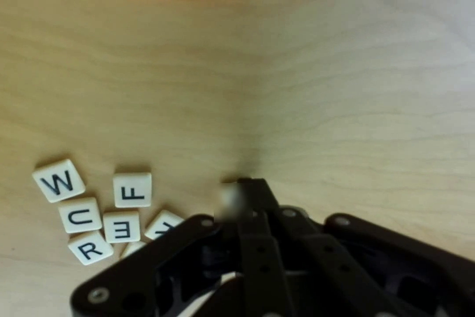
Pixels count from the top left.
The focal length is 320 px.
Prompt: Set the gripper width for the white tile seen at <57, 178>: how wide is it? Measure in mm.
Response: 19 millimeters

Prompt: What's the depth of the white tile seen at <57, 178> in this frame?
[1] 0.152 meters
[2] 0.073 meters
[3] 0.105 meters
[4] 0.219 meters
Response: 1

